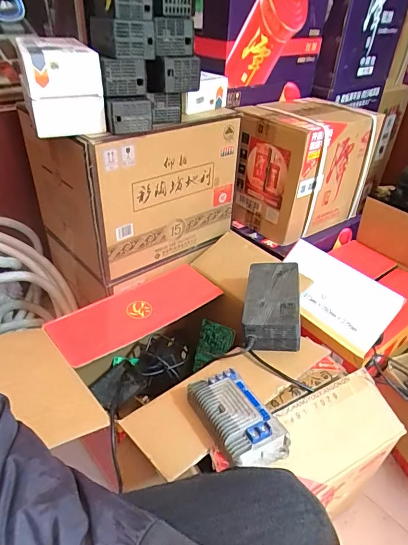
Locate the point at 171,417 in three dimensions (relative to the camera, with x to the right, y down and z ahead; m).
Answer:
(-0.052, 0.231, 0.615)

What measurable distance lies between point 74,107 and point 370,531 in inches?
37.40

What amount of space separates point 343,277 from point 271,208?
9.88 inches

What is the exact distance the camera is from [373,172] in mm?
1587

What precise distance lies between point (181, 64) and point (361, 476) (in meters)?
0.762

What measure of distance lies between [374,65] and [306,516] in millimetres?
1182

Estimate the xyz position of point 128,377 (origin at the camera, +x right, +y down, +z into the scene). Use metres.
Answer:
(-0.179, 0.247, 0.912)

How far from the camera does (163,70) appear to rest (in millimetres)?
656

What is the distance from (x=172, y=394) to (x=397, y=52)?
1.565 m

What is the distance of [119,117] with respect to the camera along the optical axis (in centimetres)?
65.8

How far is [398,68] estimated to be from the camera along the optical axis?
1526 mm

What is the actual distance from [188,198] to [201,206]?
0.157 ft

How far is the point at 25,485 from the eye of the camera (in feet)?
0.857

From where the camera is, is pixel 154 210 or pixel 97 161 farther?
pixel 154 210

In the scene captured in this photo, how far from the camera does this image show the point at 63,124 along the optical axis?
0.642 metres

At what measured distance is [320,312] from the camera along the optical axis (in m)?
0.824

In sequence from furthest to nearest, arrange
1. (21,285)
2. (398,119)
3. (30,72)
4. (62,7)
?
1. (398,119)
2. (21,285)
3. (62,7)
4. (30,72)

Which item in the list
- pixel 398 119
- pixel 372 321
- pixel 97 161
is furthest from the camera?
pixel 398 119

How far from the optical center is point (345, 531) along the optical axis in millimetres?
762

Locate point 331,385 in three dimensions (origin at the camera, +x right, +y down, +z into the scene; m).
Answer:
(0.211, 0.187, 0.636)

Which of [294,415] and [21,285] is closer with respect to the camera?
[294,415]

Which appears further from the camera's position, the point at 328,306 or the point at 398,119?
the point at 398,119

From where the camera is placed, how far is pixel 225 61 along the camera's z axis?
2.722 feet
